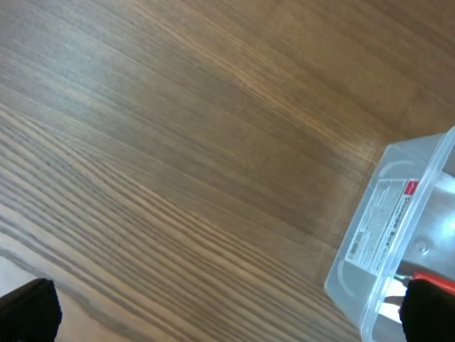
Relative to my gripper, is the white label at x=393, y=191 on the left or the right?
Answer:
right
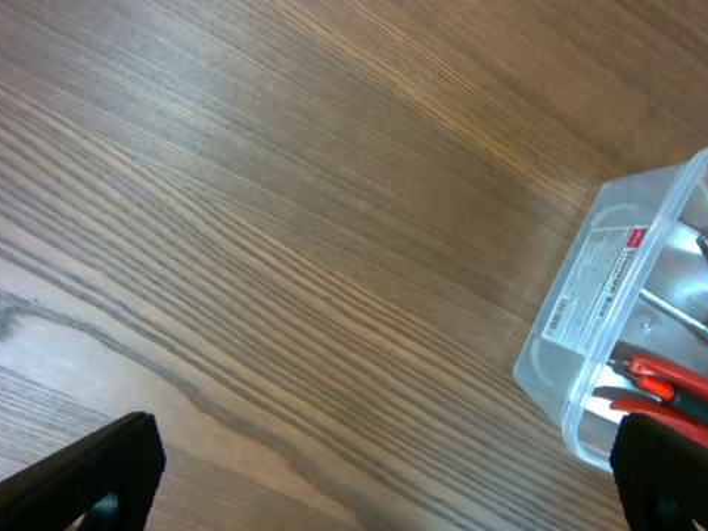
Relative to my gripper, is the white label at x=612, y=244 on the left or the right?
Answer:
right
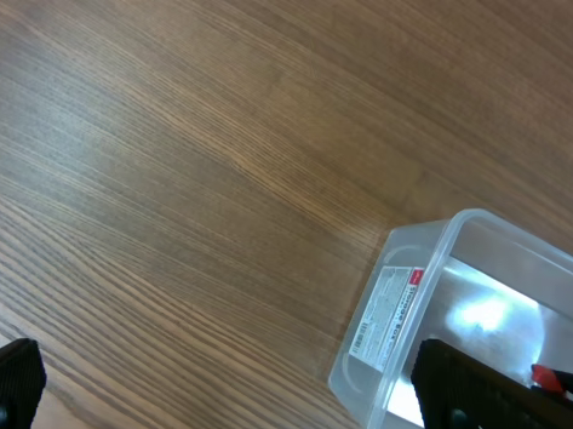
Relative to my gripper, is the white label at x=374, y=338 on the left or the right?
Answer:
right
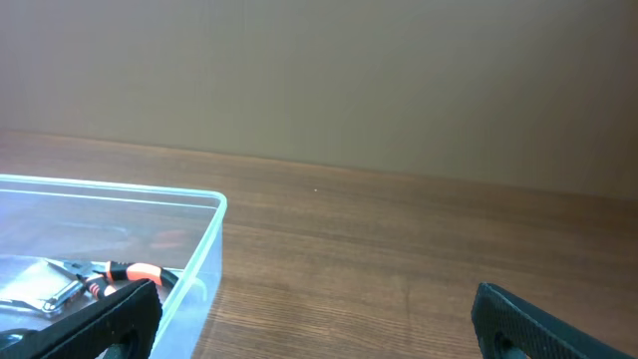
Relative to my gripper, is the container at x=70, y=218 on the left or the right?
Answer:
left
